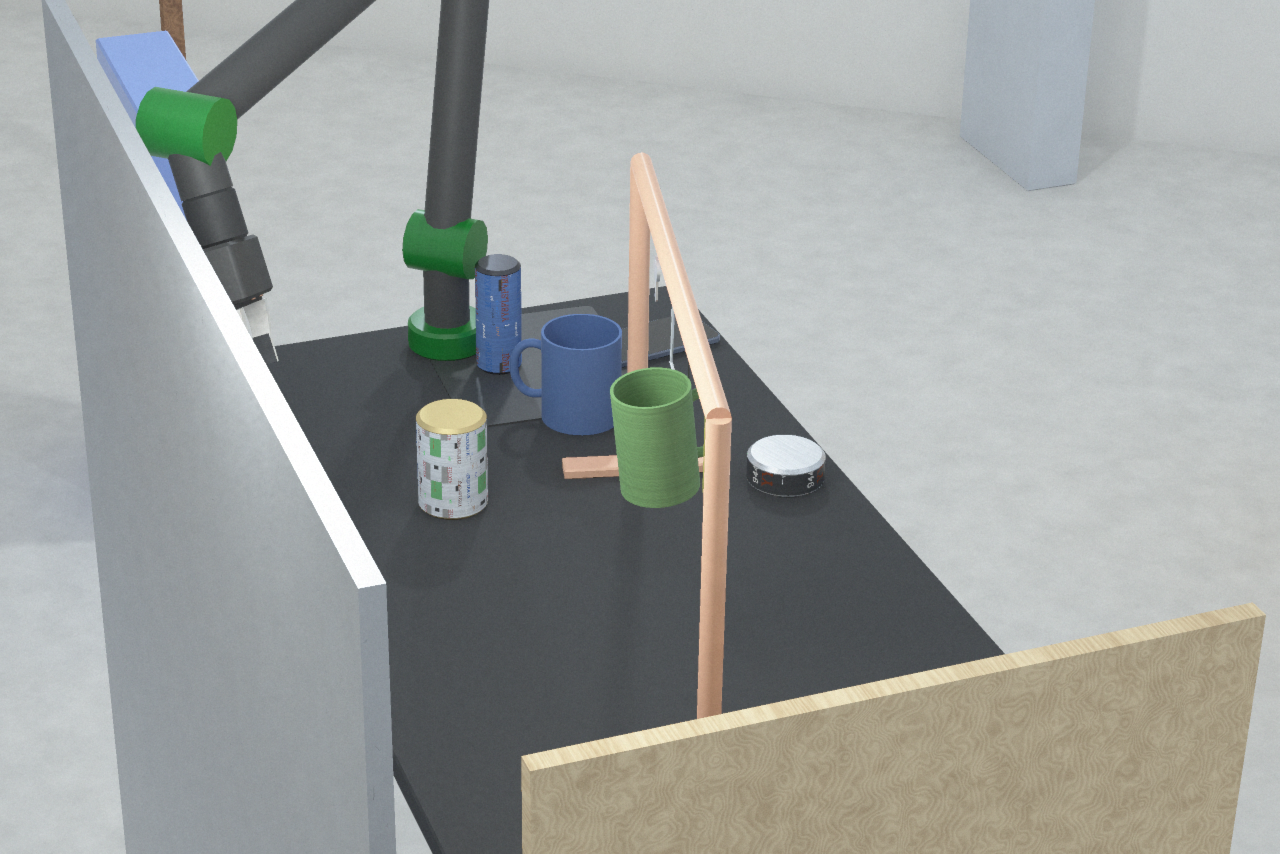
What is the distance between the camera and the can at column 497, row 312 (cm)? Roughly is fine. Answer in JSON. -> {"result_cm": 305}
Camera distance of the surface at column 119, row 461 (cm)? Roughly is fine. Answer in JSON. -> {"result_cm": 288}
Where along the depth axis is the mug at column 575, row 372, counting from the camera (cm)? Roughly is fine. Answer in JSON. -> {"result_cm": 293}
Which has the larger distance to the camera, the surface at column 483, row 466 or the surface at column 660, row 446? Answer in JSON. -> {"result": "surface at column 483, row 466"}
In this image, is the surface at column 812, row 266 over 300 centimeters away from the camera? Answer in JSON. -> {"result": true}
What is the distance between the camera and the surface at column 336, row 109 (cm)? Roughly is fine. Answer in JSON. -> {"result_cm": 606}
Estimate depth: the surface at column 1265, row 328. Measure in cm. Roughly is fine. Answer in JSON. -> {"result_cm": 515}
